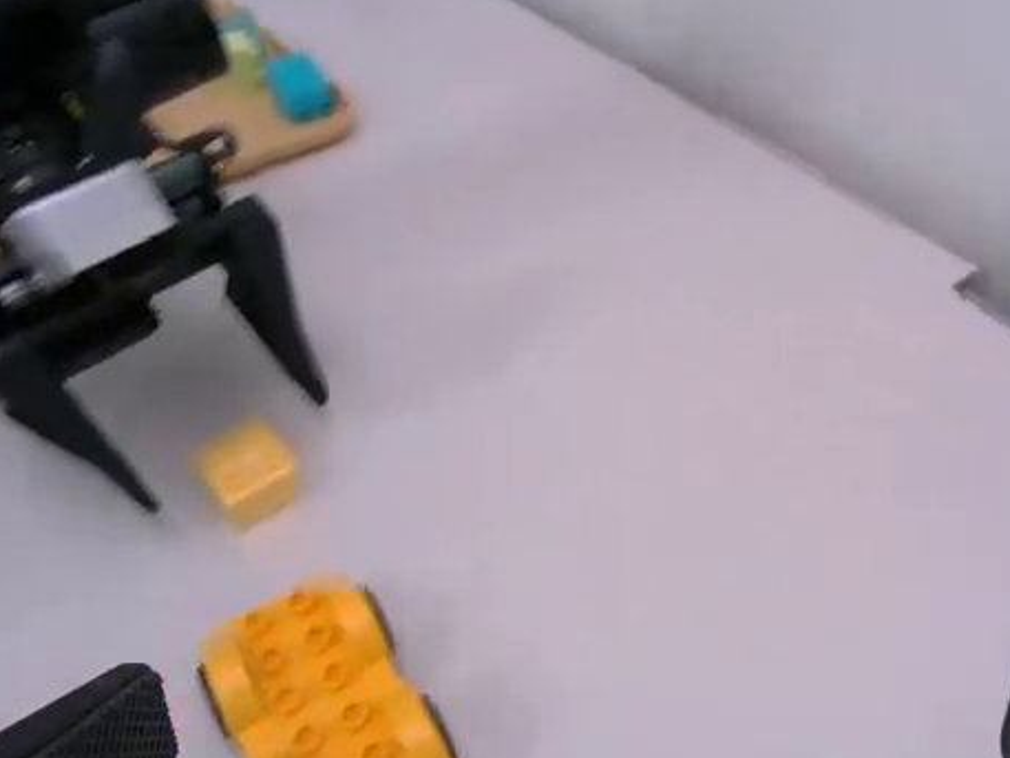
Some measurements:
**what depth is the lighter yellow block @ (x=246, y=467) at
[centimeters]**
35.0 cm

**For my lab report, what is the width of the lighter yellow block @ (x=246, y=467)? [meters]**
0.034 m

